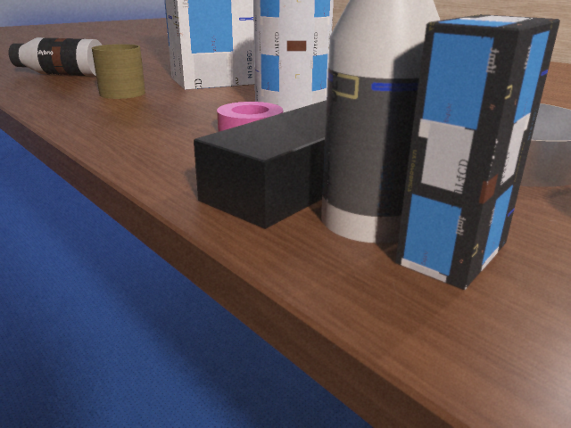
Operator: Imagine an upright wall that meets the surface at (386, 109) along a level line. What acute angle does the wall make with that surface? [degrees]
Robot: 0
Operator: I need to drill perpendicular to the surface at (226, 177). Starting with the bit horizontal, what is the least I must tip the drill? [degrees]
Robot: 0
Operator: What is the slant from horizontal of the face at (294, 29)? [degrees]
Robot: 90
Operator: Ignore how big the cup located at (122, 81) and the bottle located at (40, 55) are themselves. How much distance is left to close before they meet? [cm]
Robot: 8
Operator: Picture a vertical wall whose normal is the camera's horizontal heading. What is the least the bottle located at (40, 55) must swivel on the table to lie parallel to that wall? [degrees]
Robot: 9
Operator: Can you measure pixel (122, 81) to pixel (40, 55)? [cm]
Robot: 18
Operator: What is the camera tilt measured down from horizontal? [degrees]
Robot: 26
